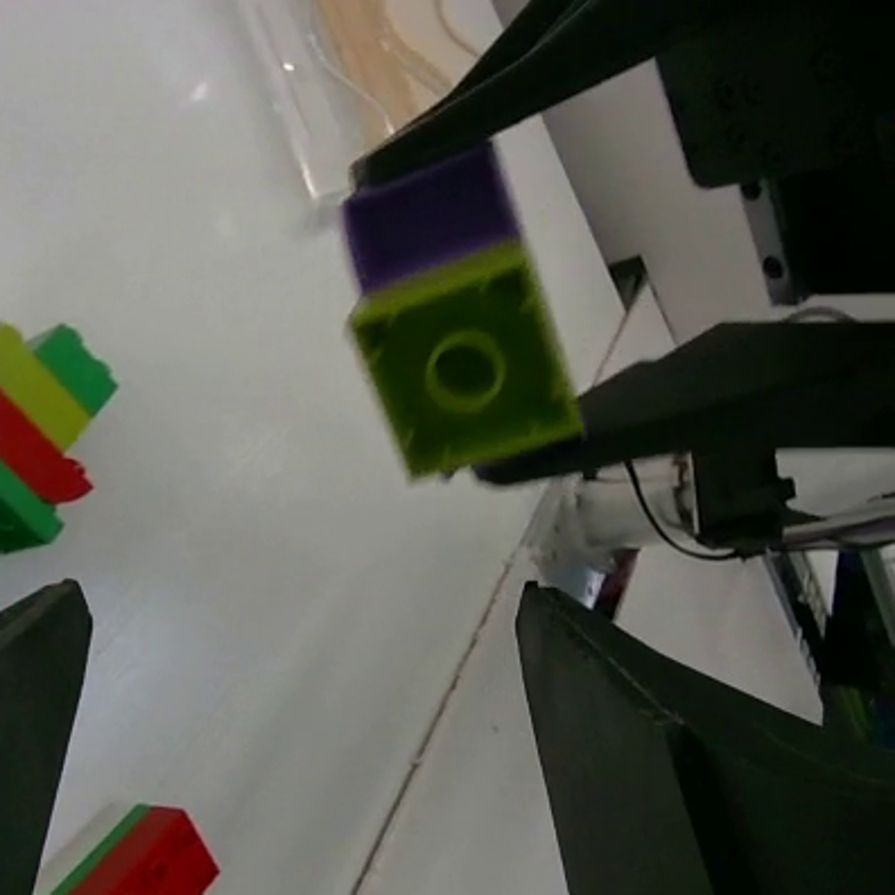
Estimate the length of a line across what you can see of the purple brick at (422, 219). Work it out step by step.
True size ~ 3.0 cm
Edges: (349, 246), (506, 189)
Apparent size = sqrt((506 - 349)**2 + (246 - 189)**2) = 167 px
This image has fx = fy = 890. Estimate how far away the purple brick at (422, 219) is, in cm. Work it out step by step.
Depth = focal length * true size / apparent size = 890 * 3.0 / 167 = 16.0 cm
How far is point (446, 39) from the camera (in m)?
0.647
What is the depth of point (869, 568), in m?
1.425
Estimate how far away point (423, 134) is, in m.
0.167
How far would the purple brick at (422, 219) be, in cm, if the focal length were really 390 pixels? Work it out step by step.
Depth = focal length * true size / apparent size = 390 * 3.0 / 167 = 7.0 cm
